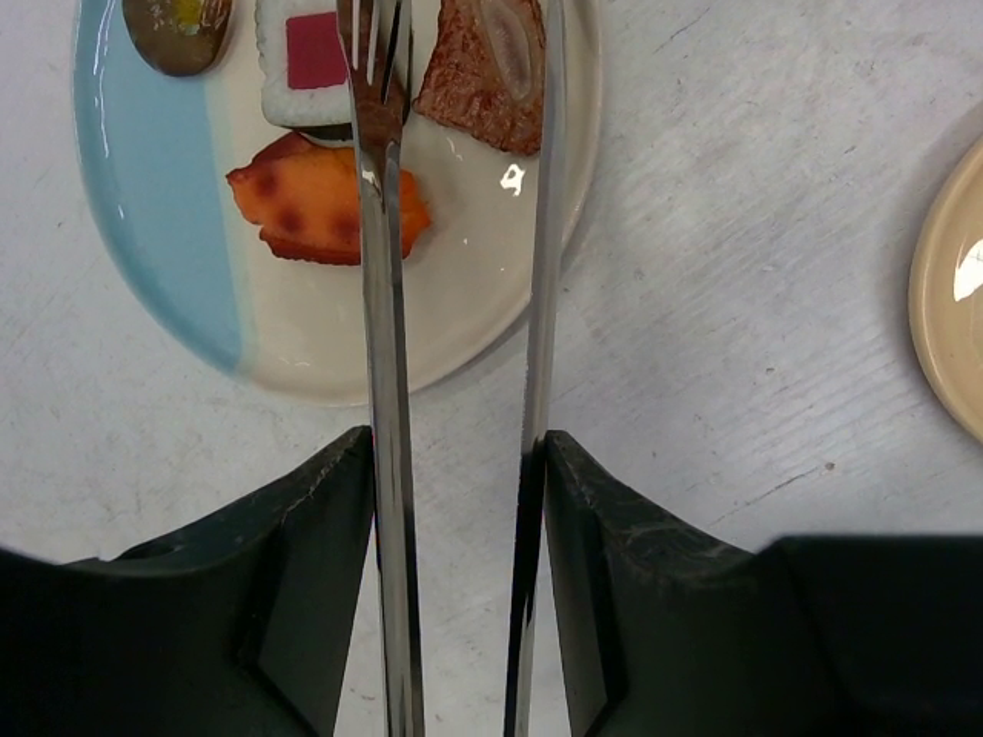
What translation, in millimeters, carries the fingertip point onto the food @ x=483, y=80? Express it along the camera axes: x right, y down, z forward.
=> (6, -105, 32)
